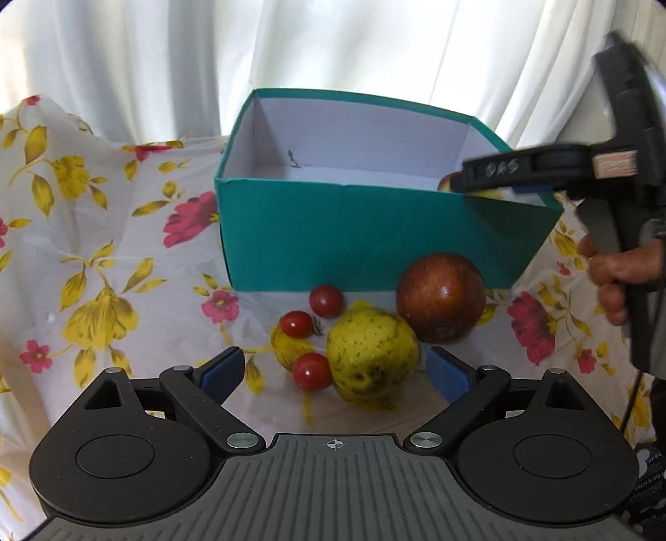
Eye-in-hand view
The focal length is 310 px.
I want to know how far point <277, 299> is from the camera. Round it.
approx. 10in
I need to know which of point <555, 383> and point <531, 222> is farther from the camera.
point <531, 222>
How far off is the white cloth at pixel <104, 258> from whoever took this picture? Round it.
approx. 10in
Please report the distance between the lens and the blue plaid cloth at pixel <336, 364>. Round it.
can't see any blue plaid cloth
